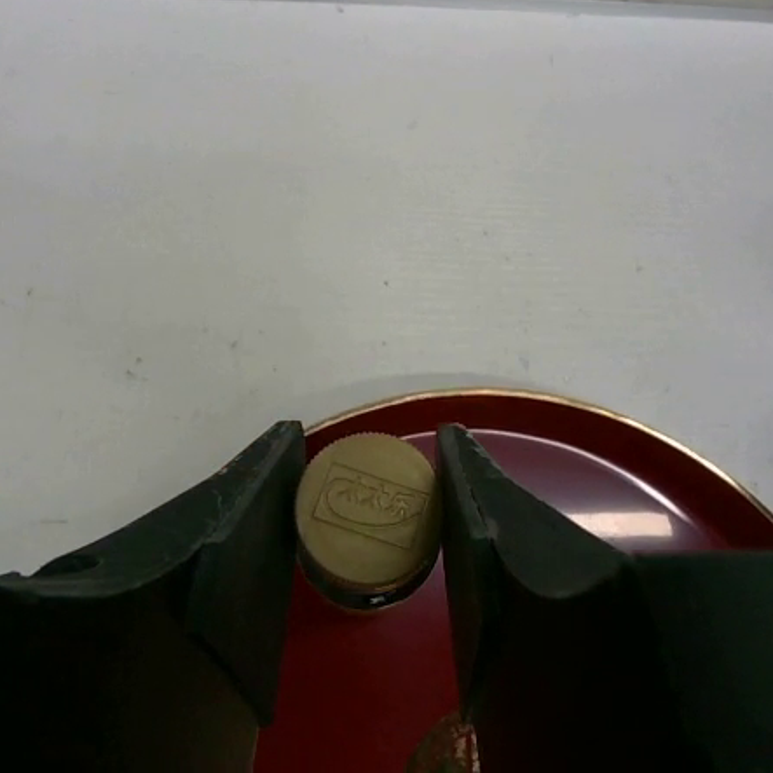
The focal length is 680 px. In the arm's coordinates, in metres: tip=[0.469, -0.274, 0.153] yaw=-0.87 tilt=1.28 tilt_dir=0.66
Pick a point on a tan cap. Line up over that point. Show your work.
Tan cap: at (365, 503)
Spot straight below the gripper: (368, 439)
Offset right in the picture ≈ -0.002 m
Offset up in the picture ≈ -0.018 m
Picture right, in the arm's axes = (cos(yaw), sin(yaw)) = (cos(-0.87), sin(-0.87)) = (0.645, -0.764)
Picture up, in the arm's axes = (-sin(yaw), cos(yaw)) = (0.764, 0.645)
Move = offset right × picture right + offset up × picture up = -0.002 × (0.645, -0.764) + (-0.018) × (0.764, 0.645) = (-0.015, -0.010) m
Target = tip + move = (0.469, -0.274) + (-0.015, -0.010) = (0.454, -0.284) m
Length of the move = √((-0.015)² + (-0.010)²) = 0.018 m
Lined up before the move (within 0.02 m)? 0.018 < 0.02, so yes
